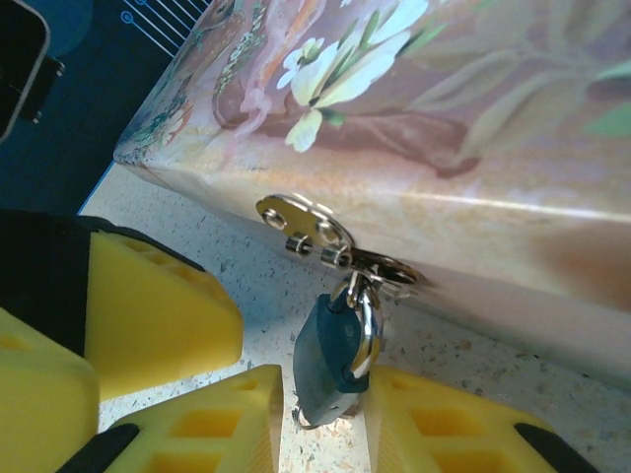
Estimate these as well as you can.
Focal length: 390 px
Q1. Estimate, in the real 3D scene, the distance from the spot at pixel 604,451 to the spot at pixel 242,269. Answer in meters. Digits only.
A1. 0.168

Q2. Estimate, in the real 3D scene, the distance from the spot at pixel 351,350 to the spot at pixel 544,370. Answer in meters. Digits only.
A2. 0.055

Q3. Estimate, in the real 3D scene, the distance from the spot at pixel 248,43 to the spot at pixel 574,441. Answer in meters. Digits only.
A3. 0.126

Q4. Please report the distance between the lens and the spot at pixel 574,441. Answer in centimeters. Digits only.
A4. 8.8

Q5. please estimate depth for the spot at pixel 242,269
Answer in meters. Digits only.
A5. 0.212

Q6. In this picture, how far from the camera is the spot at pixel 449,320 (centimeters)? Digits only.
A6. 11.7

